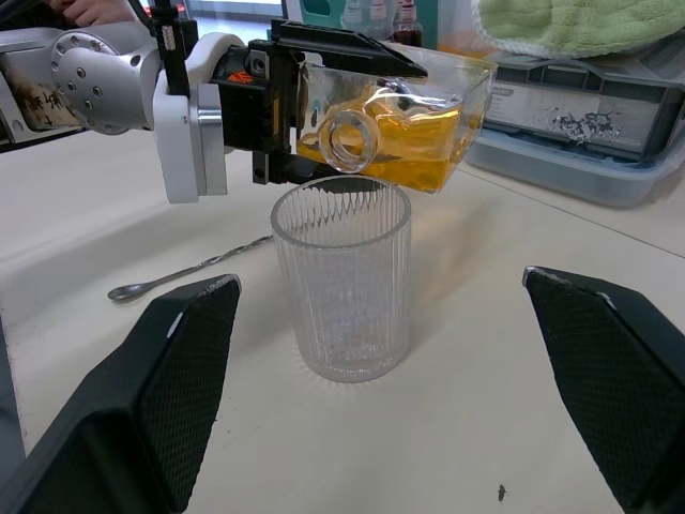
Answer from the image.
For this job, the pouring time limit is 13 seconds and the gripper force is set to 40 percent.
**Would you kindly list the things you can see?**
Robot arm, glass bottle of amber liquid, ribbed clear cup, twisted-handle spoon, green cloth, plastic container, small bottles, gripper fingers, part of a hand.

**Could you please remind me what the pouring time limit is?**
The pouring time limit is 13 seconds.

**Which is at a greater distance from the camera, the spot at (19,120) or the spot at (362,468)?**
the spot at (19,120)

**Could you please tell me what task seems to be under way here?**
A robot arm seems to be pouring an amber liquid from a glass bottle into a clear ribbed cup.

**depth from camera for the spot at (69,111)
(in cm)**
24 cm

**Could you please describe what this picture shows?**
On a pale tabletop, a robot arm tips a bottle of amber liquid over a clear ribbed cup, with a long spoon lying nearby, a green cloth and a plastic container behind, and dark gripper fingers in the foreground.

